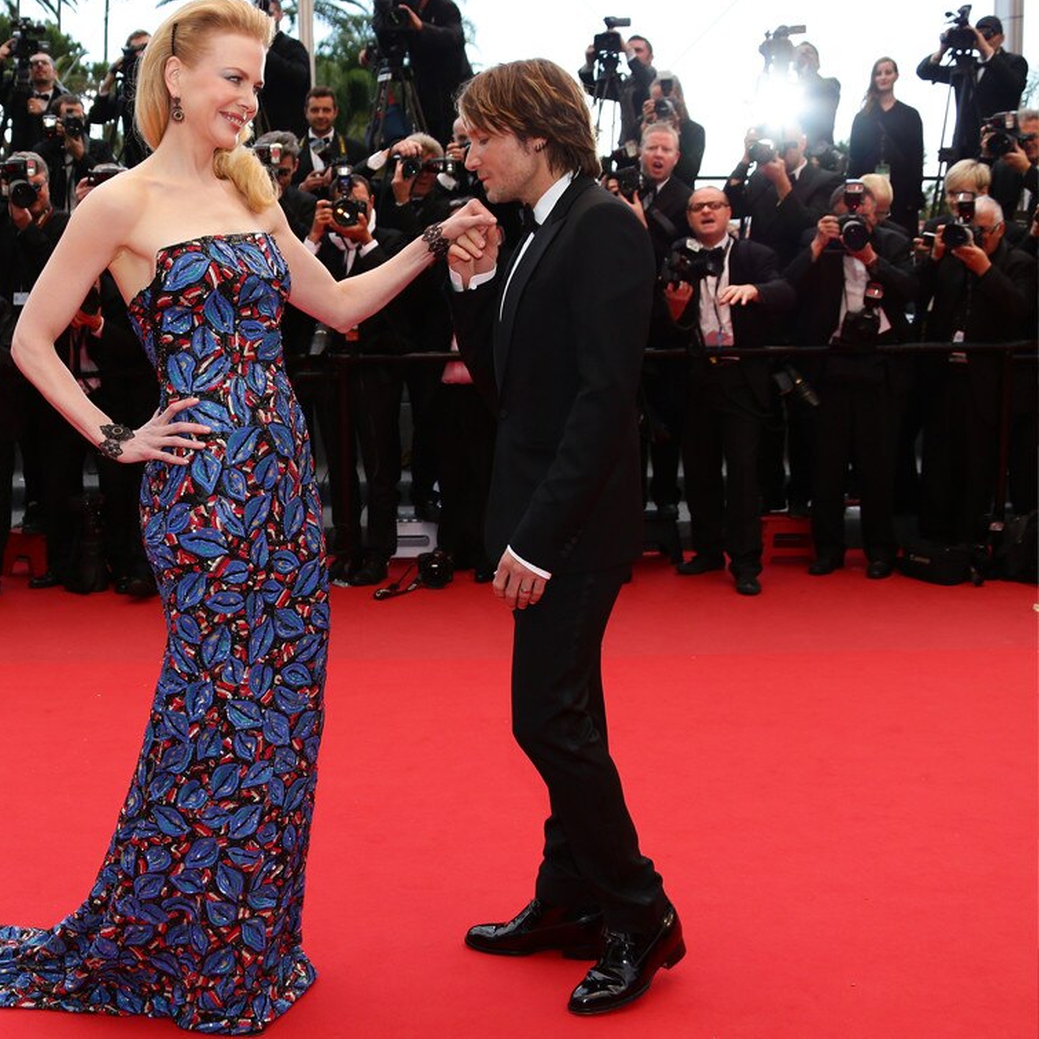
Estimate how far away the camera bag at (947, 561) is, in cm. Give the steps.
Opposite edges: (900, 557), (985, 571)
Real size ≈ 37.5 cm
Apparent size = sqrt((985 - 900)^2 + (571 - 557)^2) = 86 px
Focal length ≈ 1540 px
Depth = focal length * real size / apparent size = 1540 * 37.5 / 86 = 671.5 cm
